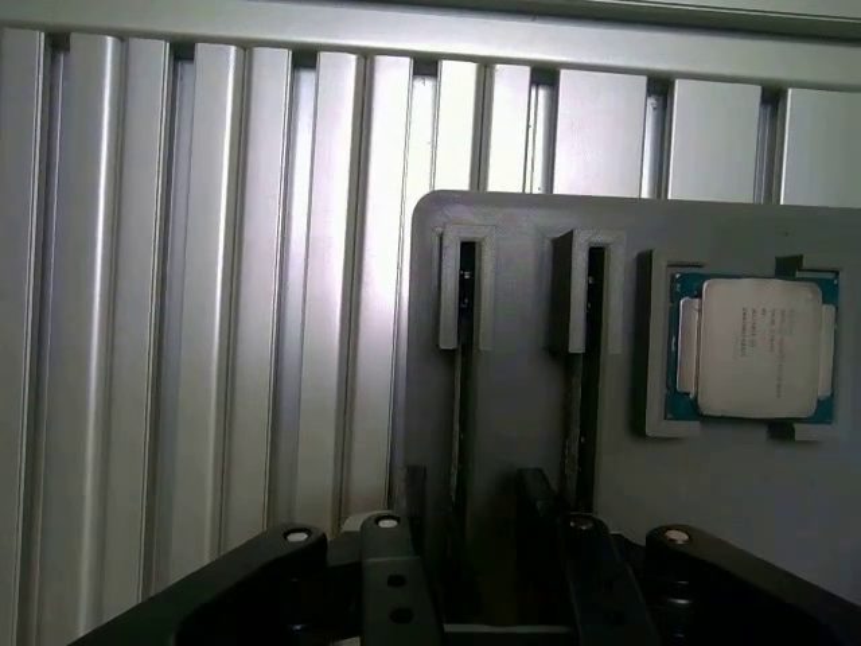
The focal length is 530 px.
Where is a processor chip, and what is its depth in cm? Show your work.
Location: (760, 323)
Edges: (757, 418), (762, 279)
Span in the image = √((762 - 757)² + (418 - 279)²) = 139 px
Real span ≈ 4.2 cm
Depth = focal length × real span / span in the image = 530 × 4.2 / 139 = 16.0 cm
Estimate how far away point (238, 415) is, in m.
0.18
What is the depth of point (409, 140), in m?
0.18
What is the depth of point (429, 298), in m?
0.17
